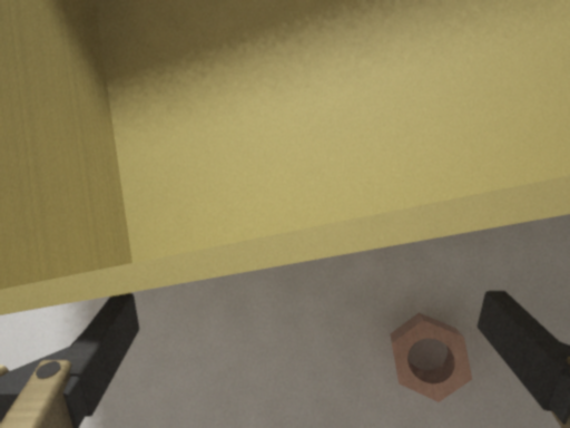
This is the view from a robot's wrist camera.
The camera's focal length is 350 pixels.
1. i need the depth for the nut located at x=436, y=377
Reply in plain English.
From the viewpoint of this photo, the nut located at x=436, y=377 is 13.5 cm away.
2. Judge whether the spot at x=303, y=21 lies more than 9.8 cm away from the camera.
yes
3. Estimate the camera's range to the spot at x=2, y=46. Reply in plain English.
Relative to the camera, the spot at x=2, y=46 sits at a depth of 13.0 cm.
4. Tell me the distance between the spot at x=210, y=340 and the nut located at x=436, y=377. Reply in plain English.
distance from the spot at x=210, y=340 to the nut located at x=436, y=377 is roughly 9.8 cm
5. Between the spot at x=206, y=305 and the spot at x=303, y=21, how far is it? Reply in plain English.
In the real scene, the spot at x=303, y=21 and the spot at x=206, y=305 are separated by 13.8 cm, point to point.
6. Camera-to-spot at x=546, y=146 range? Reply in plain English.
The spot at x=546, y=146 is at a depth of 13.4 cm.
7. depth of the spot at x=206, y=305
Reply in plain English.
In this image, the depth of the spot at x=206, y=305 is roughly 16.8 cm.
